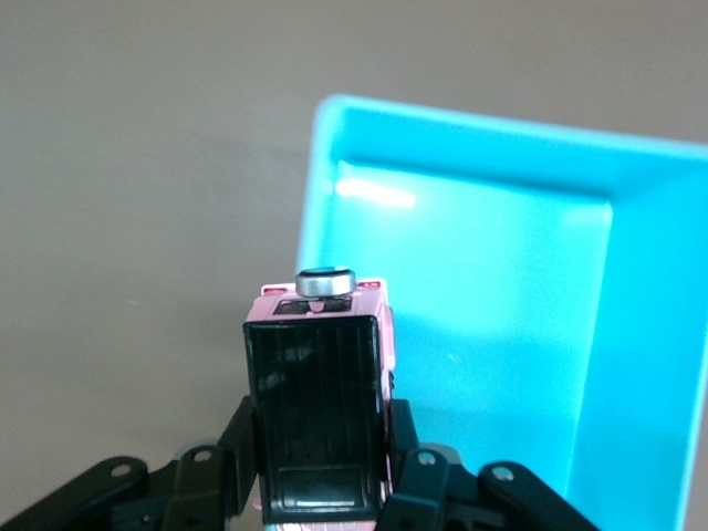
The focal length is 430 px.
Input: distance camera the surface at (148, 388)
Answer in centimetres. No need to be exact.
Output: 34 cm
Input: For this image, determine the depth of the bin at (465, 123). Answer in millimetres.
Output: 236 mm
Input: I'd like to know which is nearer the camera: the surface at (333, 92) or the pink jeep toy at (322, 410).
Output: the pink jeep toy at (322, 410)
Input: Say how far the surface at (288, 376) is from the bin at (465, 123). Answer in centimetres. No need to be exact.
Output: 17 cm
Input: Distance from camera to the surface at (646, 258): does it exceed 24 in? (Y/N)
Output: N
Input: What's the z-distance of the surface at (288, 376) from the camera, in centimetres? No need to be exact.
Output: 14 cm
